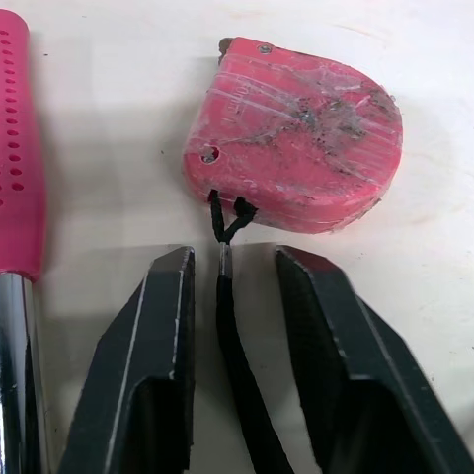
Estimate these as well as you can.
Question: What's the grasp width for the pink tape measure at pixel 296,133? Measure in cm. Leave out the unit.
Answer: 5.3

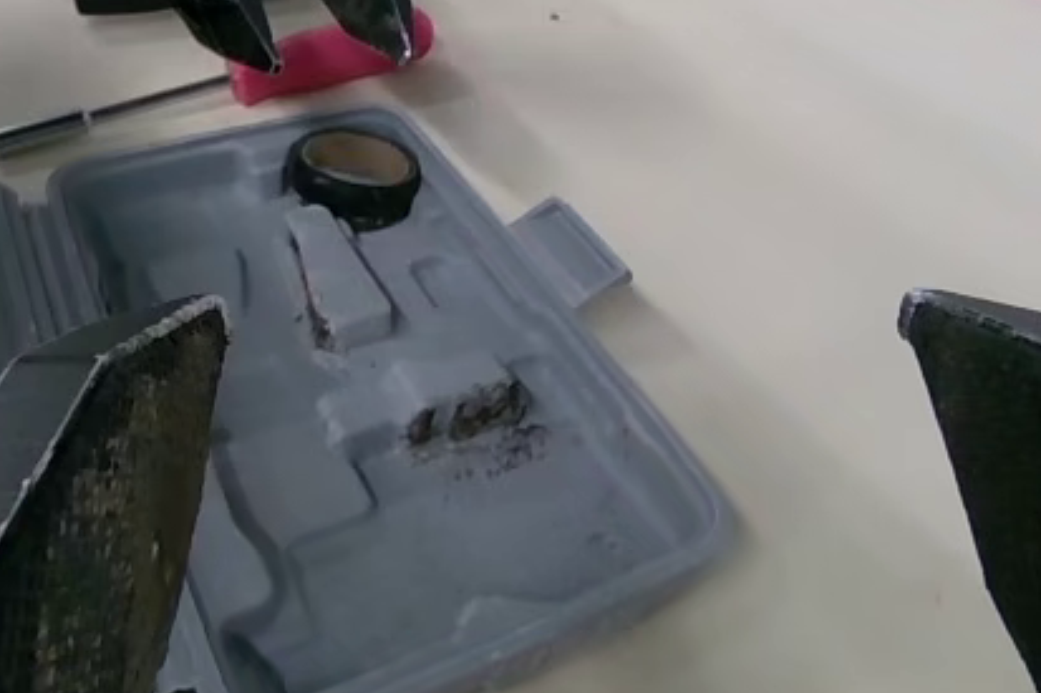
Question: What's the grasp width for the black tape roll? Measure in cm. Leave out the unit.
Answer: 4.4

